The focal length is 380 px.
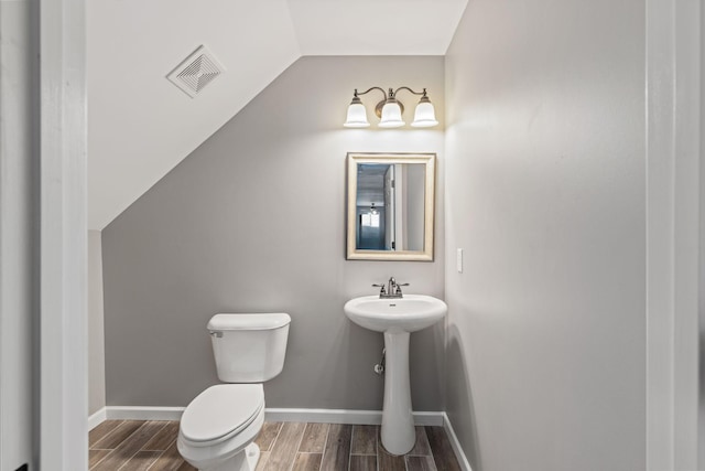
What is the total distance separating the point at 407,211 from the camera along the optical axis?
2.43m

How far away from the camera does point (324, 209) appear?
7.97 ft

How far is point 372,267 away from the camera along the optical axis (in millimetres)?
2441

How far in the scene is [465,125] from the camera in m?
1.94

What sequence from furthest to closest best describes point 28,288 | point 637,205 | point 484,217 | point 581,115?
point 484,217
point 581,115
point 637,205
point 28,288

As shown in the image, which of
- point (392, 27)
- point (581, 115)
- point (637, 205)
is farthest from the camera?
point (392, 27)

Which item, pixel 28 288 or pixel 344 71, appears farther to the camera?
pixel 344 71

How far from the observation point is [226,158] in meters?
2.42

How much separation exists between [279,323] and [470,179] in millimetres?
1335

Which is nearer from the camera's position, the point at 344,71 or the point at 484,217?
the point at 484,217

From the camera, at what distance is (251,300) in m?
2.43

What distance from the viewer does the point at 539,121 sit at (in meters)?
1.12

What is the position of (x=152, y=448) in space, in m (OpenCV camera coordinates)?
(-1.13, 1.20, 2.16)

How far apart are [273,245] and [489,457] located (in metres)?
1.61

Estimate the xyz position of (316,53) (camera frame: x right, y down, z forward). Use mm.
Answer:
(-225, -1144, 2398)

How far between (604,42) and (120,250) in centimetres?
264

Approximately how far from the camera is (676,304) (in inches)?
18.8

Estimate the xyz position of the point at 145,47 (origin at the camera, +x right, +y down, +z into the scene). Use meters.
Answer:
(-0.84, -0.76, 1.55)

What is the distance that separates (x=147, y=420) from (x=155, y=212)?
1342mm

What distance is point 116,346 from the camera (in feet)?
8.11

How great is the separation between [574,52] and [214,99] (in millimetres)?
1836

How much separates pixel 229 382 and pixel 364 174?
1493 millimetres

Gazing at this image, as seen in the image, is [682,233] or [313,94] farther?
[313,94]
